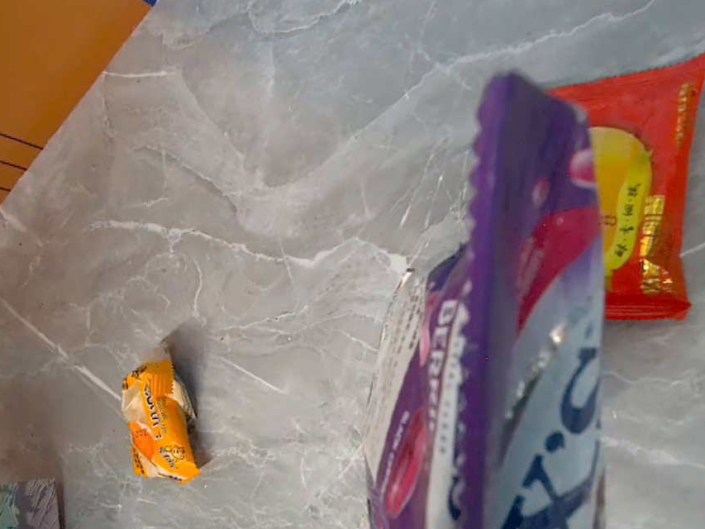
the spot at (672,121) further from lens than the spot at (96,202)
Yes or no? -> no
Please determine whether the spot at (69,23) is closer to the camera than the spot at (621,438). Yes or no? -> no
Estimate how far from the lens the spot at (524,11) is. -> 289 mm
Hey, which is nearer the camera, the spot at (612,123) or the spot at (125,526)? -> the spot at (612,123)
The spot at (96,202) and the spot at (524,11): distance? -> 408 mm
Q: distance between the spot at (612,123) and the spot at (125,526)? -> 419 mm
